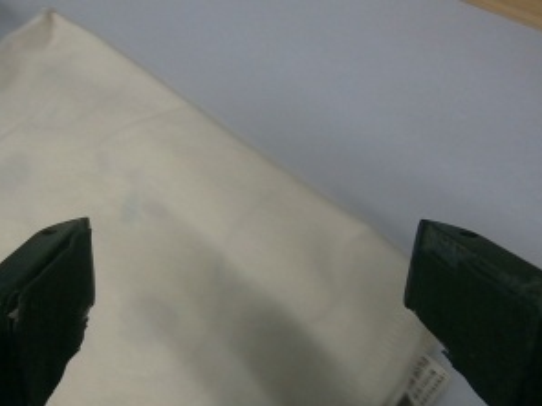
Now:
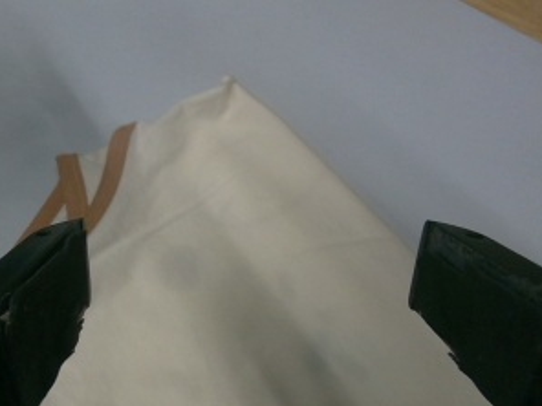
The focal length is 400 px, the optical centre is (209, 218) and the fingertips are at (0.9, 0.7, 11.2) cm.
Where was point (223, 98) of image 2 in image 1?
[46, 28]
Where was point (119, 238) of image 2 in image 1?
out of view
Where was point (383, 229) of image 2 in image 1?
[181, 101]
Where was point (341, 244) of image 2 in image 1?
[147, 120]
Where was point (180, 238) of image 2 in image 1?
[13, 147]
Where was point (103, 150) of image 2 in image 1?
out of view
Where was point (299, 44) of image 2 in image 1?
out of view
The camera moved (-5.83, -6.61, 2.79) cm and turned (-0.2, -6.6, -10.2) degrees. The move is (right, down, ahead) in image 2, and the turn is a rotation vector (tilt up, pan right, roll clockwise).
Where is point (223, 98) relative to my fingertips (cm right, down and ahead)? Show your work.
Same point in image 1: (46, 28)
Lens distortion: small
Corrected for the turn = (46, 28) rotated by (0.2, 6.6, 10.2) degrees = (132, 12)
Parallax in x = 132 - 223 = -91 px
Pixels from centre = 132 - 209 = -77 px
Depth = (focal length × move right - pixels from centre × move ahead) / parallax = (400 × (-5.83) - (-77) × 2.79) / (-91) = (-2332 - (-214.83)) / (-91) = -2117.17 / (-91) = 23.3 cm
Right of the camera = (x - centre x) × depth / focal length = (223 - 209) × 23.3 / 400 = 0.8 cm
Down from the camera = (y - centre y) × depth / focal length = (98 - 218) × 23.3 / 400 = -7.0 cm
Offset = (right, down, depth) - fingertips = (0.8, -7.0, 23.3) - (0.9, 0.7, 11.2) = (-0.1, -7.7, 12.1) cm
Between the fingers? no
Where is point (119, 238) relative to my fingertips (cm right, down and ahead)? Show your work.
Same point in image 1: out of view, so can't triangulate
Depth ≈ 20.2 cm
Right of the camera = (x - centre x) × depth / focal length = (119 - 209) × 20.2 / 400 = -4.5 cm
Down from the camera = (y - centre y) × depth / focal length = (238 - 218) × 20.2 / 400 = 1.0 cm
Offset = (right, down, depth) - fingertips = (-4.5, 1.0, 20.2) - (0.9, 0.7, 11.2) = (-5.4, 0.3, 9.0) cm
Between the fingers? no
